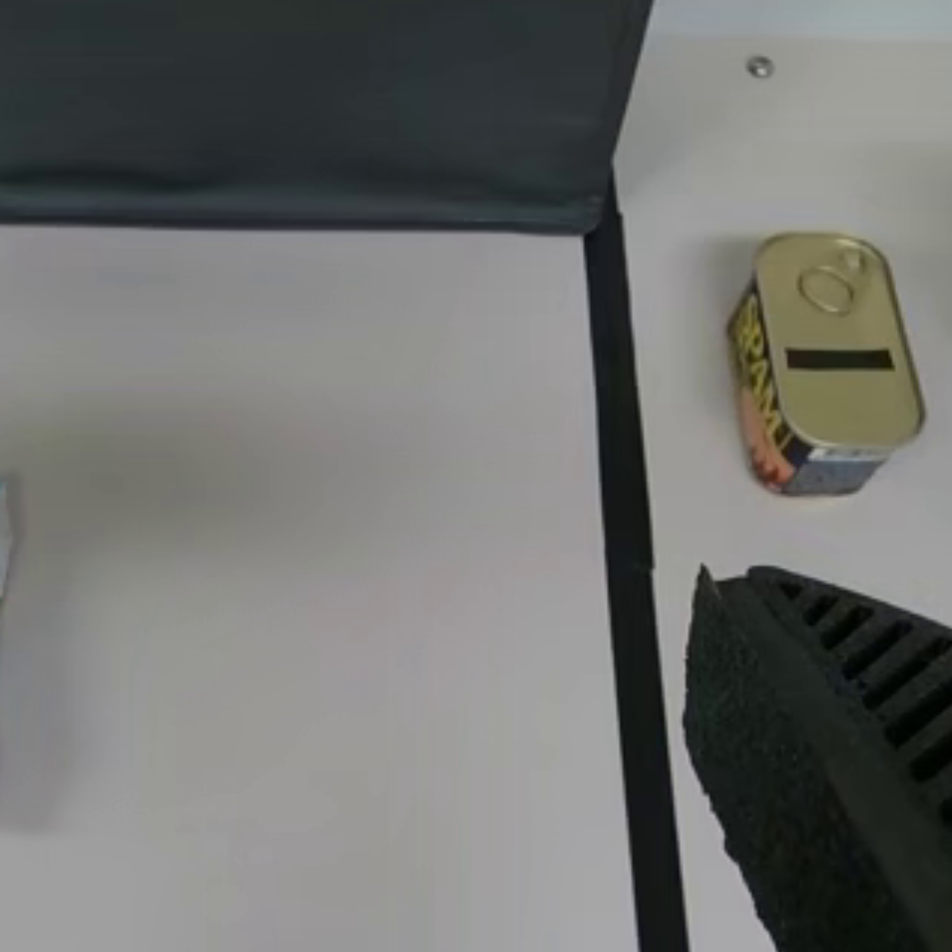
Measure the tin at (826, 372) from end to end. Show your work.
True span: about 10.9 cm
Edge pixels: (807, 235), (843, 492)
Span in the image = sqrt((843 - 807)^2 + (492 - 235)^2) = 260 px
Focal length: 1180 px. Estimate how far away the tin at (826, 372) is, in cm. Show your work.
Depth = focal length * true span / span in the image = 1180 * 10.9 / 260 = 49.5 cm
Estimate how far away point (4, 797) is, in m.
0.434
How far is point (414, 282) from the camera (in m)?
0.534
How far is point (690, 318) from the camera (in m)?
0.528
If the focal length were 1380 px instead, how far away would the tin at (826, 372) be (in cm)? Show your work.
Depth = focal length * true span / span in the image = 1380 * 10.9 / 260 = 57.9 cm
